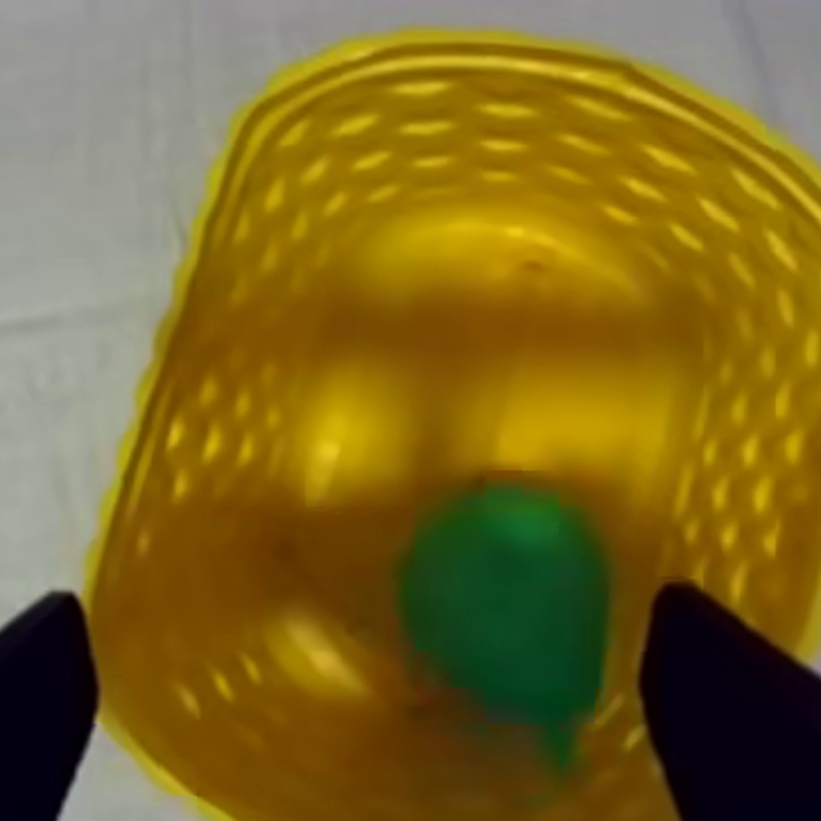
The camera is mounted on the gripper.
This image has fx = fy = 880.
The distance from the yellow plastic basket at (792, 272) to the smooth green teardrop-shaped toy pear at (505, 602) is 12.8 centimeters.
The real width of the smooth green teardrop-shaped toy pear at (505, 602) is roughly 7.2 centimeters.
